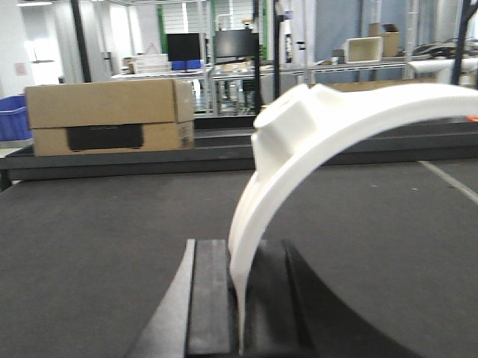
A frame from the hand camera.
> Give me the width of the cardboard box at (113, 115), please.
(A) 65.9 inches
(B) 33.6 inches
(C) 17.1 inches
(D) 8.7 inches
(D)
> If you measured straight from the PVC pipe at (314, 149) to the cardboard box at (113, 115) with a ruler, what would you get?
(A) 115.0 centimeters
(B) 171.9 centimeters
(A)
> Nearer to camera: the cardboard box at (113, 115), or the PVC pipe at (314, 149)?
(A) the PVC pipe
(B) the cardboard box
(A)
